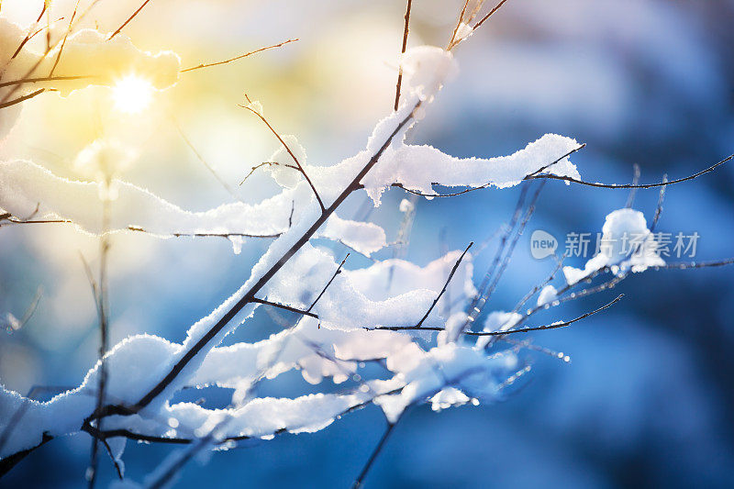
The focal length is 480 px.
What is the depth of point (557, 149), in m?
0.230
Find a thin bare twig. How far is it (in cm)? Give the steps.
Location: (510, 330)
Edges: (365, 328), (620, 299)
Size in the image = √((620 − 365)² + (328 − 299)²) = 257 px
Actual size ≈ 12.2 cm
Depth = focal length × actual size / size in the image = 480 × 12.2 / 257 = 22.8 cm
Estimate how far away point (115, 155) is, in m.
0.214
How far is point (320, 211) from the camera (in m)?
0.233
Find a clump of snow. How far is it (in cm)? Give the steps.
Location: (621, 247)
Edges: (566, 281), (650, 230)
Size in the image = √((650 − 566)² + (281 − 230)²) = 98 px
Actual size ≈ 5.3 cm
Depth = focal length × actual size / size in the image = 480 × 5.3 / 98 = 26.0 cm
